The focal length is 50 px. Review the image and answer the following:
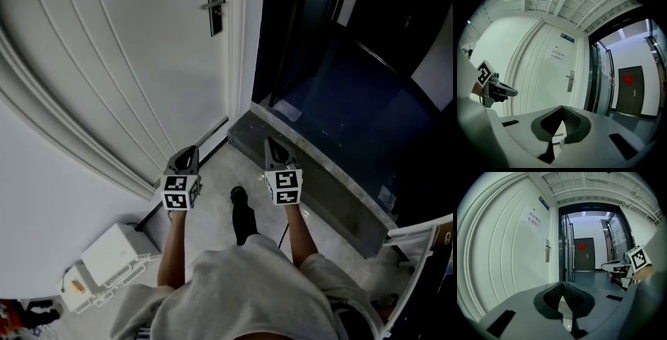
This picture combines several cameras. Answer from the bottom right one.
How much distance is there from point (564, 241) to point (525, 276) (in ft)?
3.25

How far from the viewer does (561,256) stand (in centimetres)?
99.8

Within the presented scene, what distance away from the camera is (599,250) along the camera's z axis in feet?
9.56

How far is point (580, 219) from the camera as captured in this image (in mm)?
3314

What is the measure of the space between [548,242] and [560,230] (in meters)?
0.50

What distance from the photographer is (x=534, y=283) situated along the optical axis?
0.44 metres

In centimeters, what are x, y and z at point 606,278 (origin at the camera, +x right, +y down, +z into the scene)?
(190.0, 96.8, 161.7)

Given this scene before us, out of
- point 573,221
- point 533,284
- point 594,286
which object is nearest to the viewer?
point 533,284

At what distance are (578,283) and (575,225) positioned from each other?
376.6 centimetres

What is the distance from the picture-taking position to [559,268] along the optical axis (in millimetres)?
991

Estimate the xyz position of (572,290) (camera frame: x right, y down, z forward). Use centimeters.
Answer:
(1.7, 5.7, 7.3)

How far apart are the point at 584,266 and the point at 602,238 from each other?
2.40 m

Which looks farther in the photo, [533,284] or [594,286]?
[594,286]

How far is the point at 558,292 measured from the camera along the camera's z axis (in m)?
0.09

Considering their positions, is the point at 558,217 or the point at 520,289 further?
the point at 558,217

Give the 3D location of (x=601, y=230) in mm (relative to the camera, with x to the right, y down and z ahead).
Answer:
(2917, -1915, 2871)

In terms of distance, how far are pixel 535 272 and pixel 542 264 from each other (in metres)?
0.14

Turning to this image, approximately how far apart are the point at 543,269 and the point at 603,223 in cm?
488.3

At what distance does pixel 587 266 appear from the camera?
3.12 meters

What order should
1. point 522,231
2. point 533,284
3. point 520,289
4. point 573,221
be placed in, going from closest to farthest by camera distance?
point 520,289 < point 522,231 < point 533,284 < point 573,221

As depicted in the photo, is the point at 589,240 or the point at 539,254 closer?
the point at 539,254

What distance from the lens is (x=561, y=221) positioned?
1055 millimetres

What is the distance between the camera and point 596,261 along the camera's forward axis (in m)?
2.95
